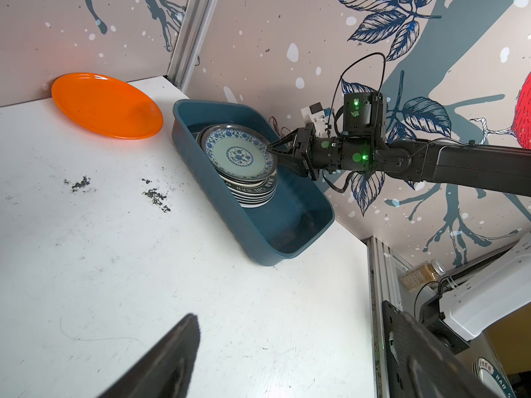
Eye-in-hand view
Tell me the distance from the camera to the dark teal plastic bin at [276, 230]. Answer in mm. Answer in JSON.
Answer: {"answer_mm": 481}
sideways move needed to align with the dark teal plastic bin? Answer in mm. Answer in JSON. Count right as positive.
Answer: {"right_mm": -38}
